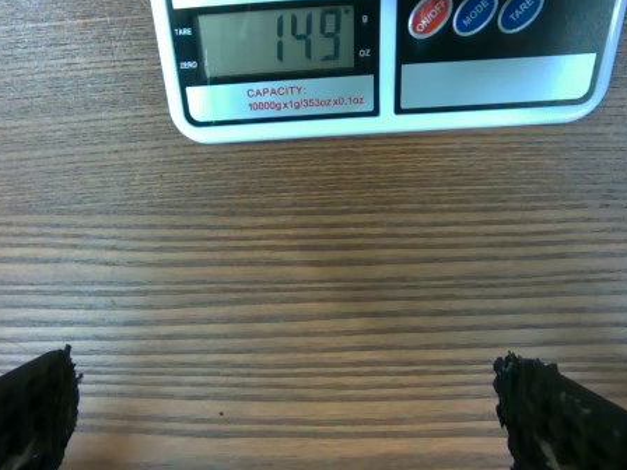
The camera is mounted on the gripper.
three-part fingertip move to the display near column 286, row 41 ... left 0 centimeters, up 6 centimeters, forward 9 centimeters
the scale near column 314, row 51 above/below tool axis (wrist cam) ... up 6 centimeters
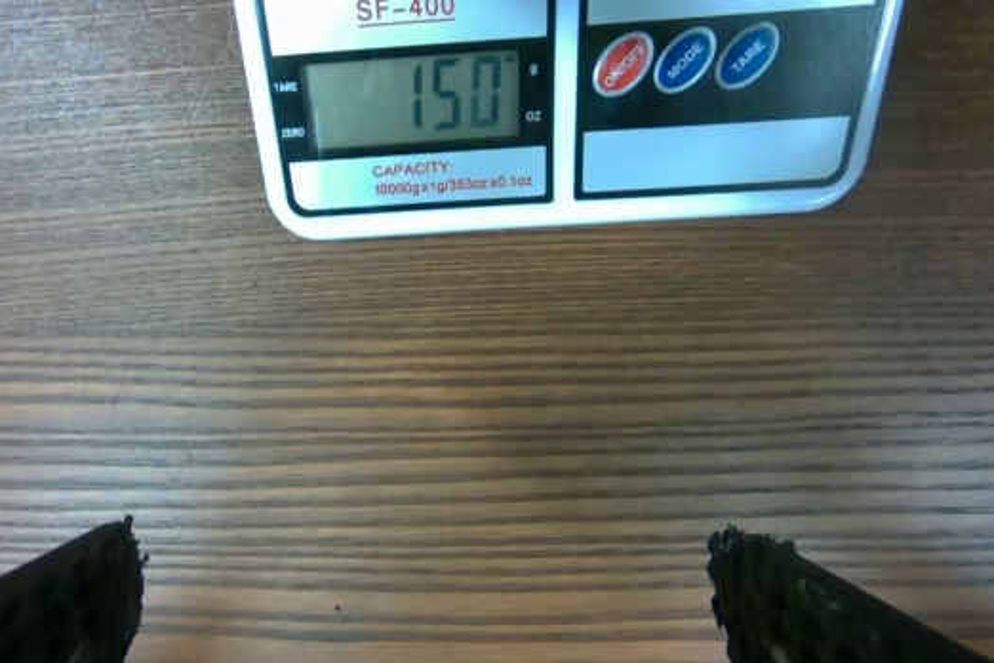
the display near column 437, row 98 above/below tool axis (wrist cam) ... up 6 centimeters
